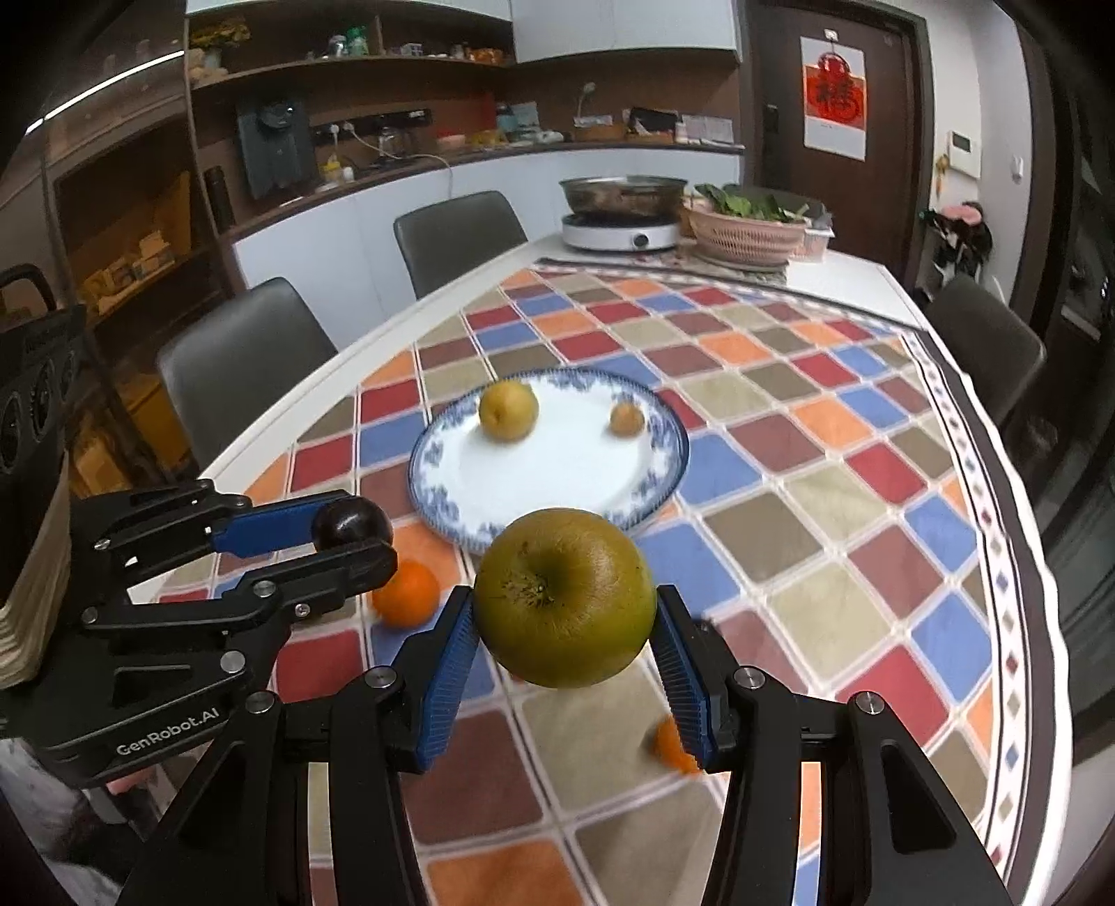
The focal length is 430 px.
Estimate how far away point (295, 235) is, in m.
0.788
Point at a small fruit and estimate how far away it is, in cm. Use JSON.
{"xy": [509, 404], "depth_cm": 32.8}
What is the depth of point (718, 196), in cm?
69.4
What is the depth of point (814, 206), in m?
0.926
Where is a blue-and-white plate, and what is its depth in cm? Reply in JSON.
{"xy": [470, 482], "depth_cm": 32.0}
